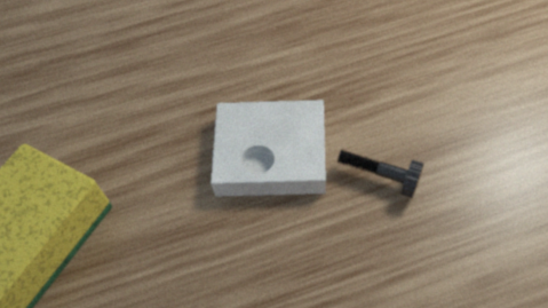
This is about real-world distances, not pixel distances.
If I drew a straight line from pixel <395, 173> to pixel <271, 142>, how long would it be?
83 millimetres
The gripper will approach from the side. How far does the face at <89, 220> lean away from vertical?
1 deg
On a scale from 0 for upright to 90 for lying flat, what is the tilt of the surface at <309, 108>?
90 deg
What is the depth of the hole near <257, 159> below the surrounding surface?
10 millimetres
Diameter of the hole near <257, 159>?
22 millimetres
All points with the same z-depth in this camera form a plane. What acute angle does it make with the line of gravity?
58 deg
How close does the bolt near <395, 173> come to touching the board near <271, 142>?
8 millimetres
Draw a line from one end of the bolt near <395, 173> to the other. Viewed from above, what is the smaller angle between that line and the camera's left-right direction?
23 deg
